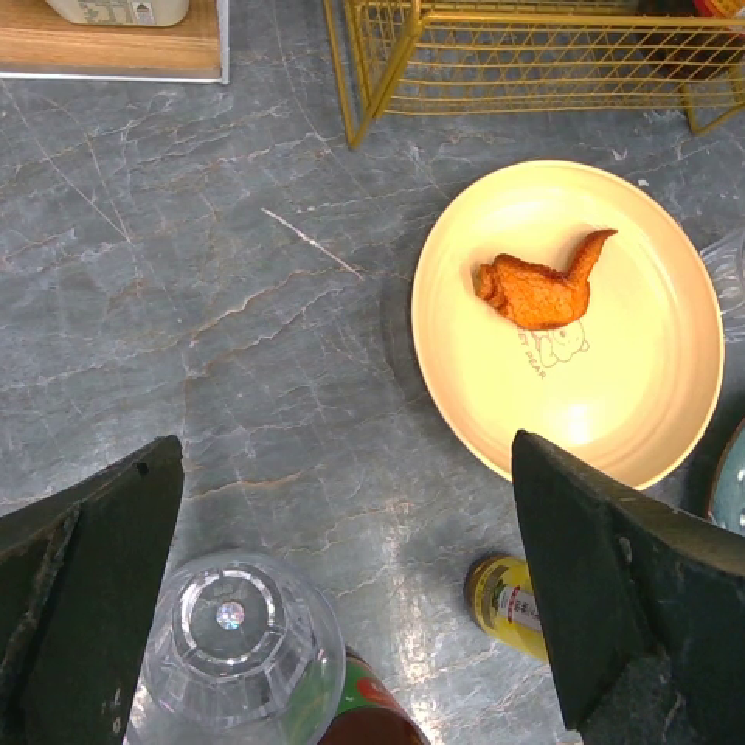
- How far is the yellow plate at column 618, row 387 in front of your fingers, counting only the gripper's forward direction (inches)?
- Around 6.0 in
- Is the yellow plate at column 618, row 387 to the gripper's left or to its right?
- Right
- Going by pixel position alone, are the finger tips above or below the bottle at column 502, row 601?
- Above
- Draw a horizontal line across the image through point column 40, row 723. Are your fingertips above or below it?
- Above
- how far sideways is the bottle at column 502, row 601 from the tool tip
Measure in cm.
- Right: 7.4 cm
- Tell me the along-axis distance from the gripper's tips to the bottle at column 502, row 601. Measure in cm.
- Around 2.3 cm
